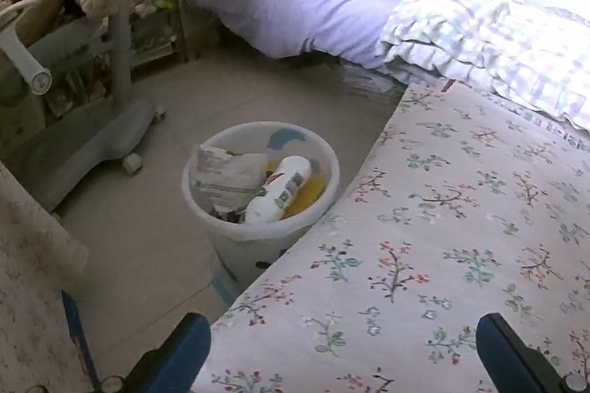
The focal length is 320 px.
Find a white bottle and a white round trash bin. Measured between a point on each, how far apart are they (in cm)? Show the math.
White bottle: at (293, 171), depth ≈ 36.5 cm
White round trash bin: at (247, 248), depth ≈ 34.3 cm
Offset in the image plane ≈ 10.1 cm
Depth offset = 36.5 − 34.3 = 2.2 cm
Straight-line distance = √(offset in the image plane² + depth offset²) = √(10.1² + 2.2²) = 10.3 cm
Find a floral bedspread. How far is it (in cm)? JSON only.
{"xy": [477, 207], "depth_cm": 32.4}
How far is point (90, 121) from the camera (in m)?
0.800
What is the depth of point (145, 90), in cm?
117.2
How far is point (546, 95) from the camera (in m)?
0.428
